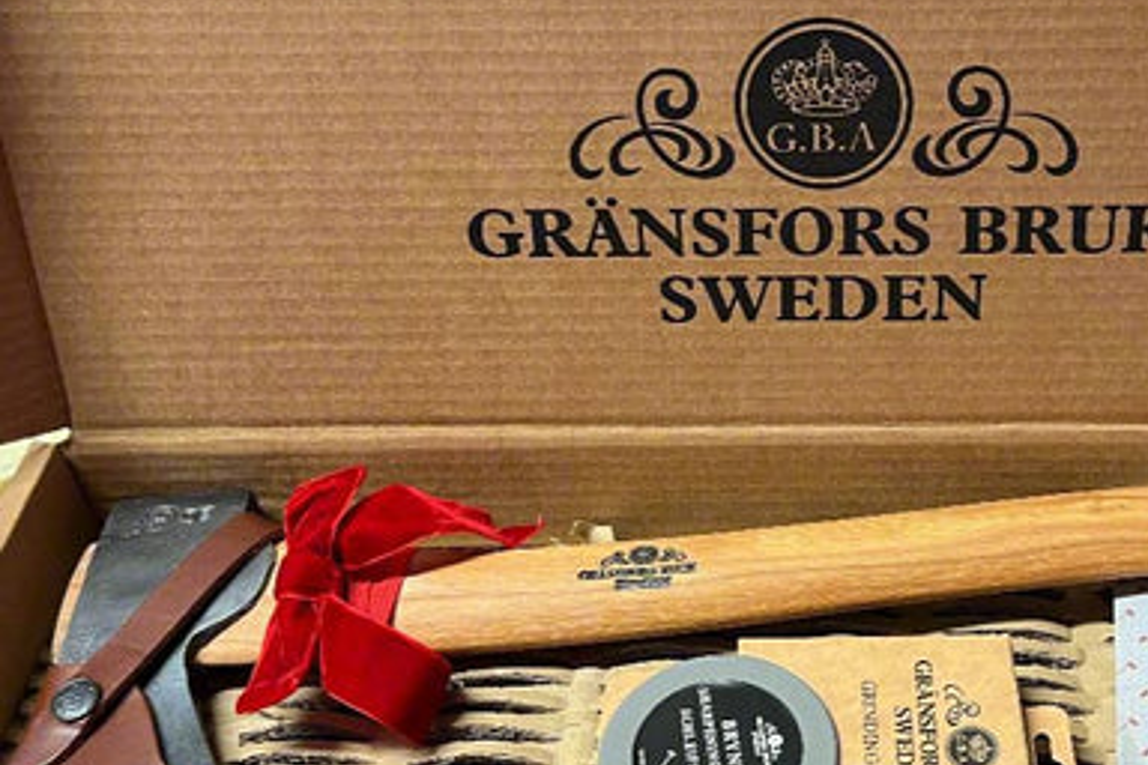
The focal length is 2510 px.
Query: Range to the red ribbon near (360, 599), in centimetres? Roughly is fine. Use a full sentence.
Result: The red ribbon near (360, 599) appears at a camera distance of 84 cm.
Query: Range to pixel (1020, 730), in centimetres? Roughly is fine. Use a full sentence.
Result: Pixel (1020, 730) appears at a camera distance of 79 cm.
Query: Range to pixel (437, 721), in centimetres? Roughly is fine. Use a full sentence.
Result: Pixel (437, 721) appears at a camera distance of 83 cm.
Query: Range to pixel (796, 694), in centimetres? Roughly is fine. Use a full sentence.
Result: Pixel (796, 694) appears at a camera distance of 80 cm.
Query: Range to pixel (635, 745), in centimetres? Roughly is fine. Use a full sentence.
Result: Pixel (635, 745) appears at a camera distance of 79 cm.
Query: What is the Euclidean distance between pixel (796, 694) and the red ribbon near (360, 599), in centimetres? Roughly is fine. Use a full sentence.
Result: Going straight from pixel (796, 694) to the red ribbon near (360, 599) covers 15 cm.
